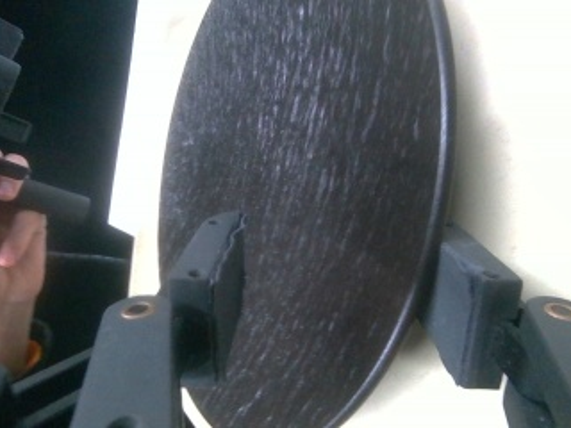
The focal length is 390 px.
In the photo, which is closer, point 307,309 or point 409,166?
point 409,166

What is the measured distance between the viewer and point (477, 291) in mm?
66

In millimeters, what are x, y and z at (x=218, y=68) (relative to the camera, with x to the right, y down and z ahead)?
(-35, -77, 205)

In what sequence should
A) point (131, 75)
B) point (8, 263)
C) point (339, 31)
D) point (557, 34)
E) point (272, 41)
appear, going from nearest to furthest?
point (557, 34) < point (339, 31) < point (272, 41) < point (8, 263) < point (131, 75)

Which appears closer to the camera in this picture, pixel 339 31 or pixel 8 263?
pixel 339 31

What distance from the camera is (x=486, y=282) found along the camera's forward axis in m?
0.065

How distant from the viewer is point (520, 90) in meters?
0.095

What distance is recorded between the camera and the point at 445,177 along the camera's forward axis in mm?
89

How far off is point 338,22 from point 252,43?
0.062m

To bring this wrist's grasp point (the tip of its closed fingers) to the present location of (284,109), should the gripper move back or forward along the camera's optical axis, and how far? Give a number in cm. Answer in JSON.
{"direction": "forward", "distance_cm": 4.1}

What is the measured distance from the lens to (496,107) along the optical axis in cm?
10.0

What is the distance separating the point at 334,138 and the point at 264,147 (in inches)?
1.76

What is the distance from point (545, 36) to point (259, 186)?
109 mm

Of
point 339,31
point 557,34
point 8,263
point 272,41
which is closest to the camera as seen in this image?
point 557,34

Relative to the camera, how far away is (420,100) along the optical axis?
0.099m

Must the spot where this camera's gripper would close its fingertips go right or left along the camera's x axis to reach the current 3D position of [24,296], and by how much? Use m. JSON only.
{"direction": "left", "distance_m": 0.210}

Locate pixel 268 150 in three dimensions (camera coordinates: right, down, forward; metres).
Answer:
(-0.007, -0.026, 0.161)

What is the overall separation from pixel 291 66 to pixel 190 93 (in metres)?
0.103

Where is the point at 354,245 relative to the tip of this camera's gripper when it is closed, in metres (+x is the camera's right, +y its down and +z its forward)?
(0.010, 0.003, 0.004)

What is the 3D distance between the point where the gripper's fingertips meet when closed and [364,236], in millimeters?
13

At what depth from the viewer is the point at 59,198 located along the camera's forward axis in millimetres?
286

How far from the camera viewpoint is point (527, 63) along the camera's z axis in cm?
9.4

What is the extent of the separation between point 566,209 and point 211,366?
0.274 feet

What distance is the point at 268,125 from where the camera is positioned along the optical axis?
0.532ft

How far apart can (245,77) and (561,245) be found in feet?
0.477

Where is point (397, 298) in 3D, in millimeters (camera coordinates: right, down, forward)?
(25, 19, 87)

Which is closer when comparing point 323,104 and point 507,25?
point 507,25
